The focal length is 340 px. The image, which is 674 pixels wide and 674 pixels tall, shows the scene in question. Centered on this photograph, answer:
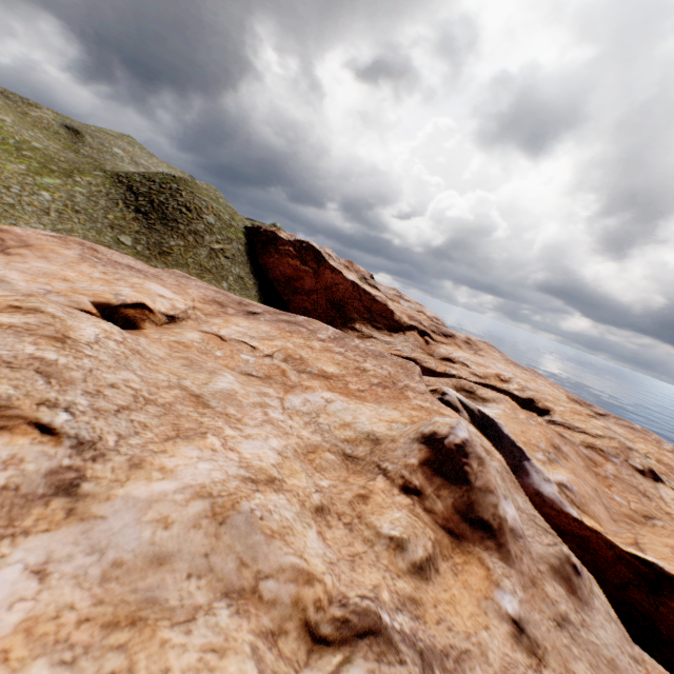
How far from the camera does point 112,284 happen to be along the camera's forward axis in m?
21.3

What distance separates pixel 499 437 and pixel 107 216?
39657mm

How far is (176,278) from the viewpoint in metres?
28.1

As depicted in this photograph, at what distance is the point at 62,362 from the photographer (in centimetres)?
1054

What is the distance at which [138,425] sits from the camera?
10594mm

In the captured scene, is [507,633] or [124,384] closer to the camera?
[507,633]

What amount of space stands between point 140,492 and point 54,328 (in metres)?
7.41

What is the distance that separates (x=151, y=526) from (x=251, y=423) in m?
6.29

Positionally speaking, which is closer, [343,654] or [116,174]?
[343,654]

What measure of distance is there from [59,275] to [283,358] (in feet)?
45.9

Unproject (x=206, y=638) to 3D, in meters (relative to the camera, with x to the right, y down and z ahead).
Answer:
(-2.35, 5.45, 6.09)

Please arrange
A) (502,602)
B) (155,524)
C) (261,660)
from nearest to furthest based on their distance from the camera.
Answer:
(261,660), (155,524), (502,602)

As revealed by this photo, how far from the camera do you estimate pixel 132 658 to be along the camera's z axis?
215 inches

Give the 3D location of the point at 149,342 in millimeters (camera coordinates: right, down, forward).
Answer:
(-9326, 287, 16719)

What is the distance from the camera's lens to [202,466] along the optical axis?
984cm

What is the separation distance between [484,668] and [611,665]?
5936 millimetres

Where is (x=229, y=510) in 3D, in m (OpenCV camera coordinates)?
(-2.78, 4.47, 8.69)

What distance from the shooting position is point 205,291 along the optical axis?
28266 millimetres

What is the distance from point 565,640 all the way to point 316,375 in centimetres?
1544

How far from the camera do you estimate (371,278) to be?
60656mm

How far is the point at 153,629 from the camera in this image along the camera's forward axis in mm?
5941

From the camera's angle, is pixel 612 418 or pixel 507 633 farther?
pixel 612 418

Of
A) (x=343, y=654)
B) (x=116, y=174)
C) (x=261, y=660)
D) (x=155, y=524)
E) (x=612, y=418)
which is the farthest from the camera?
(x=612, y=418)
